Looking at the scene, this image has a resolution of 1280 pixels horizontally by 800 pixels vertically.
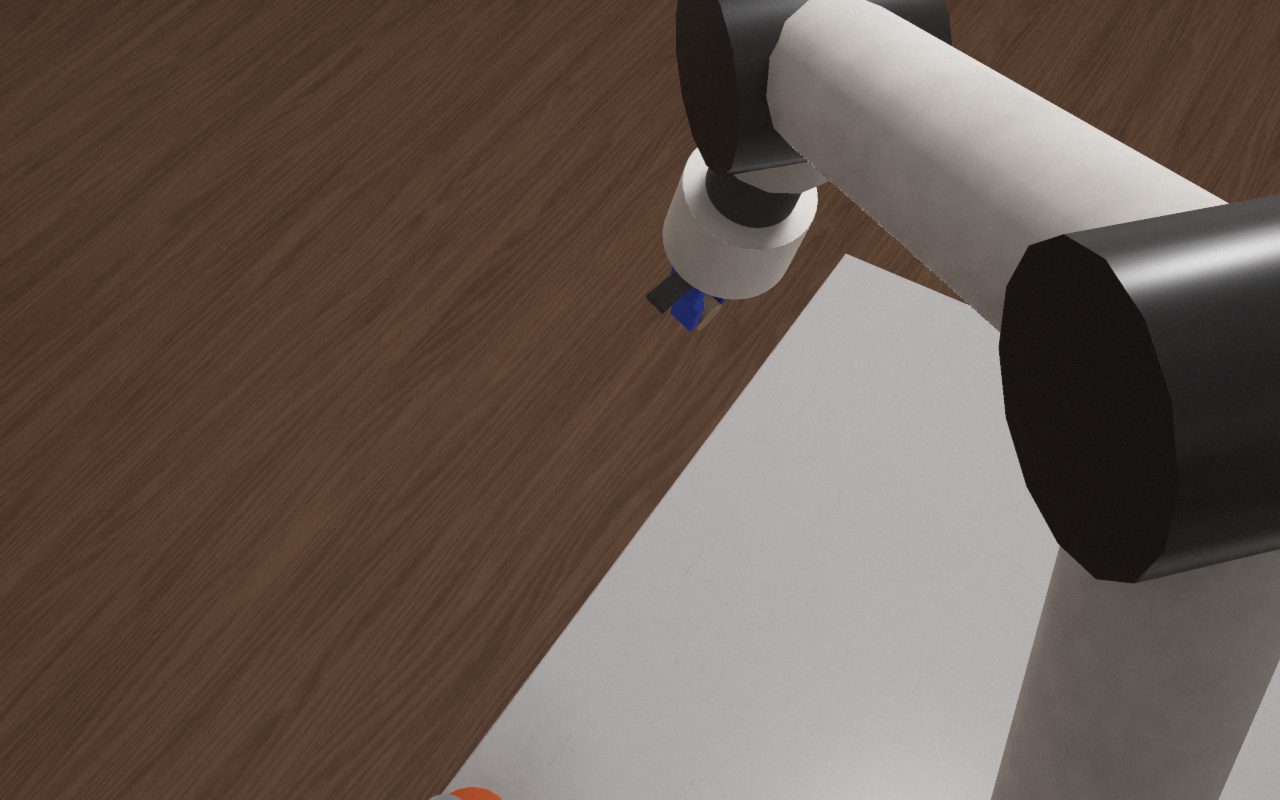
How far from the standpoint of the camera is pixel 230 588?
2252 millimetres

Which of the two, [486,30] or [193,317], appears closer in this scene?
[193,317]

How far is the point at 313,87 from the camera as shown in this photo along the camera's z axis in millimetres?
2950

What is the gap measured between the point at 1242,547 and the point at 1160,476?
0.148 ft

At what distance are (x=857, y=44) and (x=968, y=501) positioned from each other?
2.675 ft

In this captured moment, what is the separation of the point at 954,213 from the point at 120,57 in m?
2.63

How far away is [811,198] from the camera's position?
3.336 ft

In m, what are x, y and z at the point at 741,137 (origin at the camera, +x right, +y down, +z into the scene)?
(0.051, -0.132, 0.848)

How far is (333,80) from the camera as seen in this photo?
9.727 feet

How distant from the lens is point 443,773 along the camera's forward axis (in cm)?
208.3

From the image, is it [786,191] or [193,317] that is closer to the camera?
[786,191]

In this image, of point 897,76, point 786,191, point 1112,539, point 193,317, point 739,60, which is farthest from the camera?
point 193,317

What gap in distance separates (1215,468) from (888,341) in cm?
118.9

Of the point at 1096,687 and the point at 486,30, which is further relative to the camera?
the point at 486,30

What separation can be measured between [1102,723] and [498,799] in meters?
0.74

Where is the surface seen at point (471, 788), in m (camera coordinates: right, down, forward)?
(-0.126, 0.290, 1.257)

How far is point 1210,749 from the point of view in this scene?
589 millimetres

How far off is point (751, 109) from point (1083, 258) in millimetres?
375

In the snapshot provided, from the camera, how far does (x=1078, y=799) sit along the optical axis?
622 mm

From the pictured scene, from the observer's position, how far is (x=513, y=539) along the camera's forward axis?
2.32 m

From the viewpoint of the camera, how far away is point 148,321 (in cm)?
256.7

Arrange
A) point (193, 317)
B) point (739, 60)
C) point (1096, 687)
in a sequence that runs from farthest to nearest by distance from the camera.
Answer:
point (193, 317)
point (739, 60)
point (1096, 687)

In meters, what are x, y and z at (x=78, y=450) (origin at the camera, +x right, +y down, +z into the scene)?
(-0.799, 0.072, 2.397)
